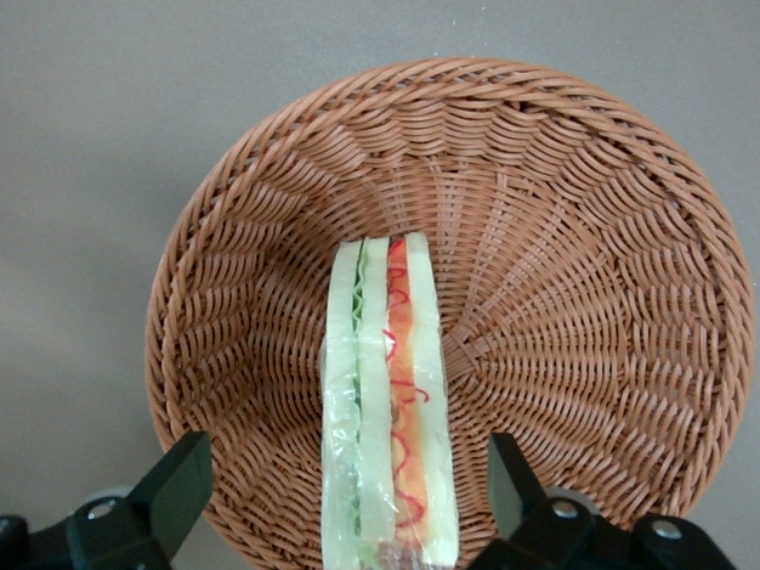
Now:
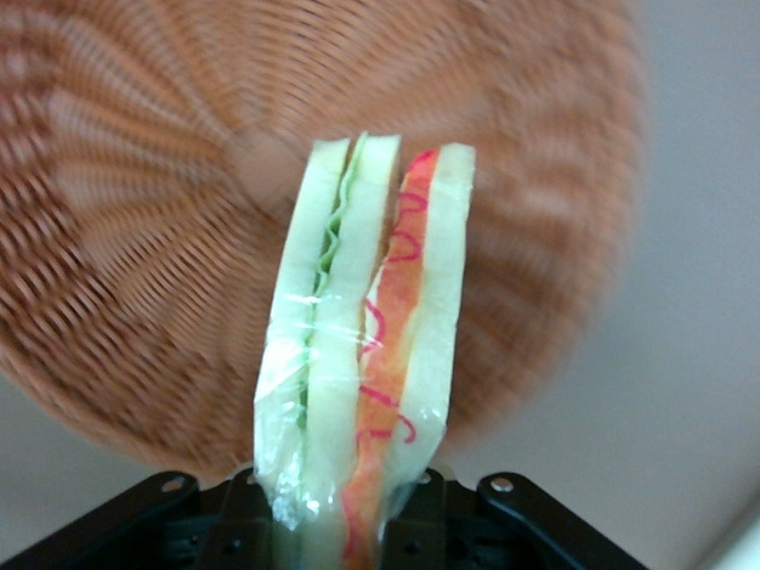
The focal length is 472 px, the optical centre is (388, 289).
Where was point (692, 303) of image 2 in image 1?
[755, 479]
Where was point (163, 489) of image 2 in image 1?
on the gripper
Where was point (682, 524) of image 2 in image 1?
out of view
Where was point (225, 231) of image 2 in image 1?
hidden
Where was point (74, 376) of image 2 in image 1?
[260, 516]
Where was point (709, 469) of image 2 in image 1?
out of view
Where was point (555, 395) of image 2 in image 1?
hidden
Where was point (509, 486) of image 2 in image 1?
on the gripper
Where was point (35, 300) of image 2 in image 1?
[233, 449]
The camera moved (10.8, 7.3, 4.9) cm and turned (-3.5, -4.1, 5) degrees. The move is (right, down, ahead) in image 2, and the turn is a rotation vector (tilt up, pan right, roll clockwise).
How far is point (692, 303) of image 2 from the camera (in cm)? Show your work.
Same point in image 1: (755, 479)
Lens distortion: small
Corrected for the turn = (755, 479) rotated by (3.5, 4.1, -5) degrees = (819, 422)
Parallax in x = 819 - 692 = 127 px
Pixels from centre = 819 - 388 = 431 px
Depth = (focal length * move right - pixels from centre * move ahead) / parallax = (472 * 10.8 - 431 * 4.9) / 127 = (5097.6 - 2111.9) / 127 = 2985.7 / 127 = 23.5 cm
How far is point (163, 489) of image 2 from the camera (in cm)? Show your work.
Same point in image 1: it moves with the camera, so can't triangulate
Depth ~ 11.1 cm
